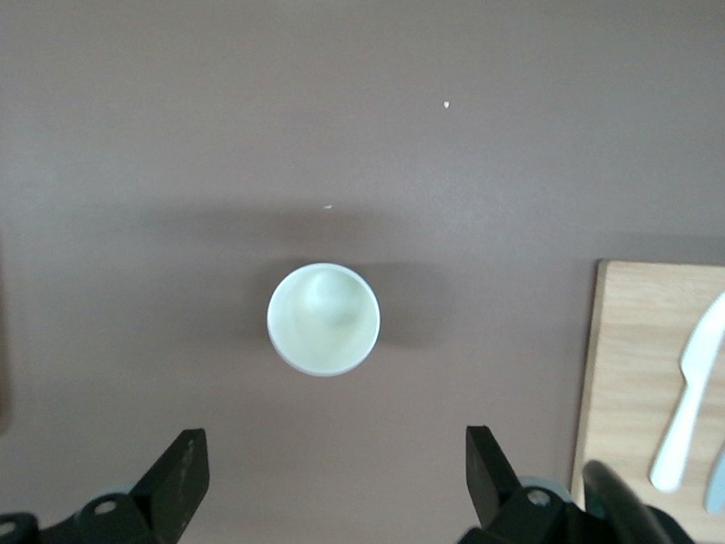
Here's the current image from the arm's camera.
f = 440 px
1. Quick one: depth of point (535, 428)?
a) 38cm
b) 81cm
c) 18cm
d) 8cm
a
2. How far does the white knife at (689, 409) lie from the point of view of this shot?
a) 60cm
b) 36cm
b
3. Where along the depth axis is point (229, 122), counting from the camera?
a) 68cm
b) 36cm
b
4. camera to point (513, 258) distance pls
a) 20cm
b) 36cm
b
